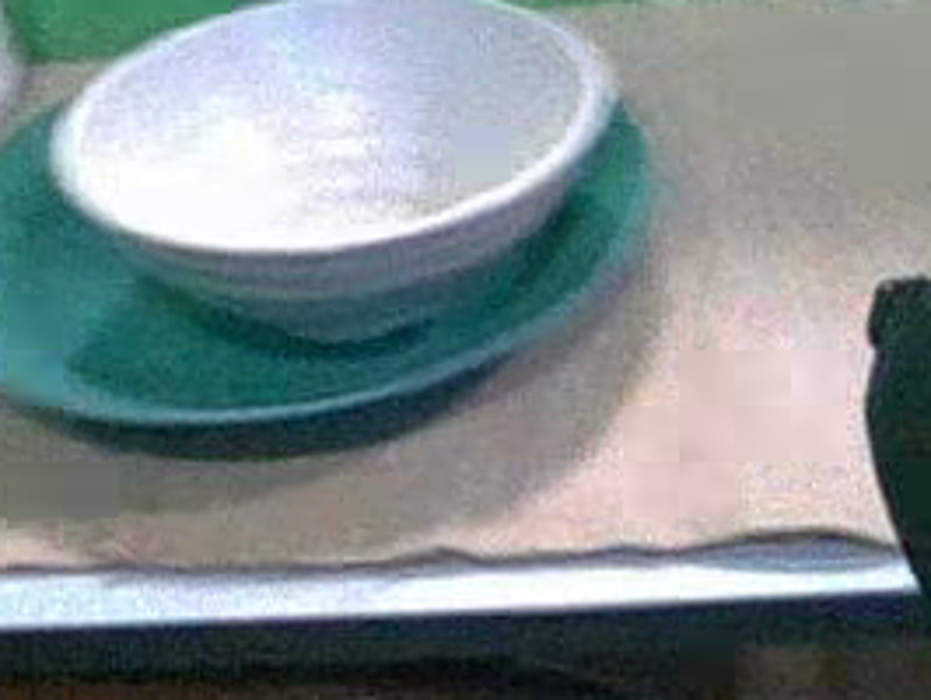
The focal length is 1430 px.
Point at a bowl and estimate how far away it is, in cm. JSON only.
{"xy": [313, 162], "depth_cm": 44.9}
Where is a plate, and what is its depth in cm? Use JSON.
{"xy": [89, 341], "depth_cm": 40.0}
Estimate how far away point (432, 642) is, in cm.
31.6
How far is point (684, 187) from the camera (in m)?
0.45
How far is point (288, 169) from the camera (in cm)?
44.7
